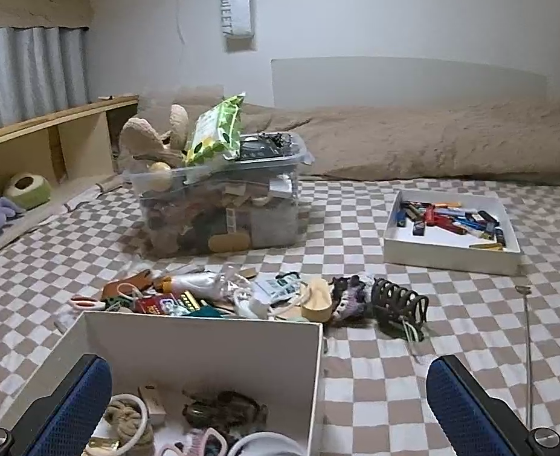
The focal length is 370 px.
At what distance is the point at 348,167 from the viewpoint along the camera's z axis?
3.823ft

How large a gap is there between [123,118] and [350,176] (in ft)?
3.011

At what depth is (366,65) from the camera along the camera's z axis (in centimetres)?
133.6

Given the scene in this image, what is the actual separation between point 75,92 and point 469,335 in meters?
1.727

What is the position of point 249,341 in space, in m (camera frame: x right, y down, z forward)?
(-0.028, 0.105, 0.336)

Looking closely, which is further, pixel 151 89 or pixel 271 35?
pixel 151 89

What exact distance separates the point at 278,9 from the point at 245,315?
127.0 centimetres

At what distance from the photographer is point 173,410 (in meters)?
0.370

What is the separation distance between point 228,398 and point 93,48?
5.688 ft

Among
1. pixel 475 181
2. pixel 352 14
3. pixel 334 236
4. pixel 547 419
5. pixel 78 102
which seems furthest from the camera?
pixel 78 102

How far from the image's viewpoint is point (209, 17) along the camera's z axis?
53.35 inches

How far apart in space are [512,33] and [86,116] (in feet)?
5.492

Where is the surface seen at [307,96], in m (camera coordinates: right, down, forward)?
(0.112, -0.524, 1.421)

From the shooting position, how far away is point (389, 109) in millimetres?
1274

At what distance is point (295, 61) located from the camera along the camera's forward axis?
1382mm

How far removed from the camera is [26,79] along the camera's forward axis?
1124 mm

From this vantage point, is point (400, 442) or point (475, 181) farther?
point (475, 181)

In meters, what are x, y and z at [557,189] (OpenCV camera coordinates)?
(0.907, -0.140, 0.972)

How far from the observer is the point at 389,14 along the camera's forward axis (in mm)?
1246

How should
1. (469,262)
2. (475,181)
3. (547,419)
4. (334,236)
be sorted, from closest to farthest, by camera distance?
(547,419)
(469,262)
(334,236)
(475,181)

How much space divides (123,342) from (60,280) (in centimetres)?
42.0

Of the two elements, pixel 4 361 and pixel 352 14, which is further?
pixel 352 14

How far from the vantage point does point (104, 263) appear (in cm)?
75.6
